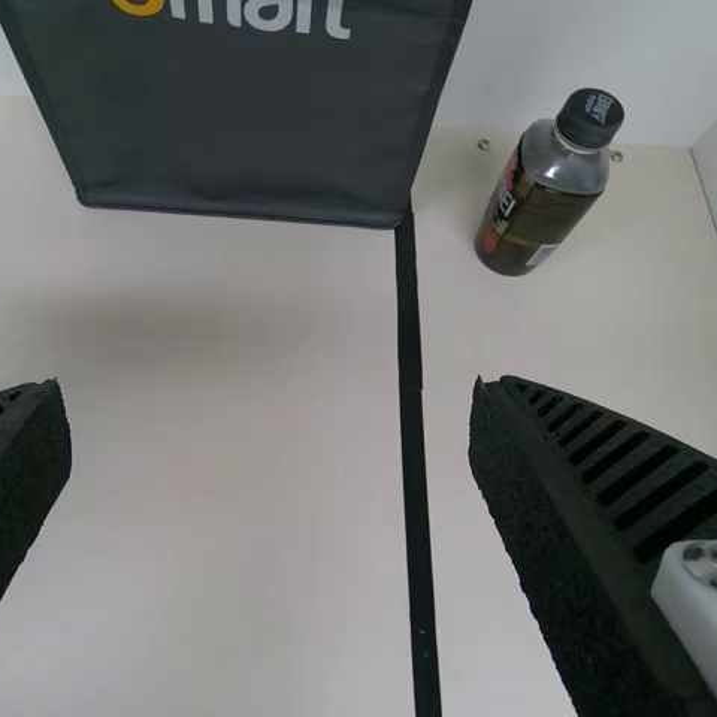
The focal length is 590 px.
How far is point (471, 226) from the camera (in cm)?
55.1
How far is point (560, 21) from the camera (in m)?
0.504
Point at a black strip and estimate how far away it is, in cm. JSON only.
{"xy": [405, 239], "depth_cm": 54.0}
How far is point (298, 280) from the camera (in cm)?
51.1
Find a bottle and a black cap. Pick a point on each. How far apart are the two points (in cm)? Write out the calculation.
Bottle: at (554, 178), depth ≈ 42.6 cm
Black cap: at (590, 115), depth ≈ 39.6 cm
Offset across the image ≈ 3.6 cm
Depth offset = 42.6 − 39.6 = 3.0 cm
Distance = √(offset across the image² + depth offset²) = √(3.6² + 3.0²) = 4.7 cm
